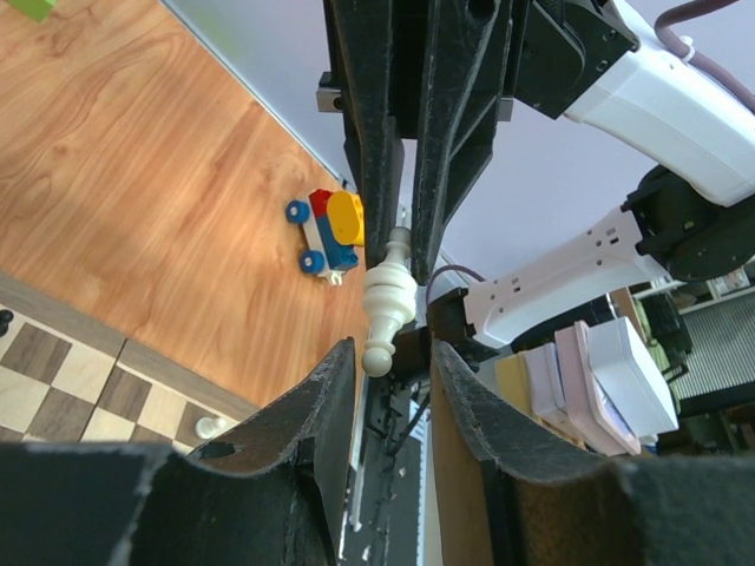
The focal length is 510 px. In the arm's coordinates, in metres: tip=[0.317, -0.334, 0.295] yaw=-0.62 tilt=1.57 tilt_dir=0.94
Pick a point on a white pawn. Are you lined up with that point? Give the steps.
White pawn: pixel (389, 283)
Spot straight below the gripper: (25, 513)
Offset right in the image ~ -0.012 m, after correcting for the viewing angle (in raw pixels, the point is right of the landing spot)
Offset up in the image ~ 0.011 m
Image right, in the arm's axes = (cos(yaw), sin(yaw)) = (cos(-0.62), sin(-0.62)) = (0.814, -0.581)
Image up, in the arm's axes = (-sin(yaw), cos(yaw)) = (0.581, 0.814)
Move = offset right * image right + offset up * image up = -0.012 * (0.814, -0.581) + 0.011 * (0.581, 0.814) = (-0.003, 0.016) m
Goal = tip + move = (0.317, -0.334) + (-0.003, 0.016) = (0.314, -0.318) m
Distance to move = sqrt((-0.003)**2 + 0.016**2) = 0.016 m
Lined up (within 0.02 m)? 0.016 < 0.02, so yes
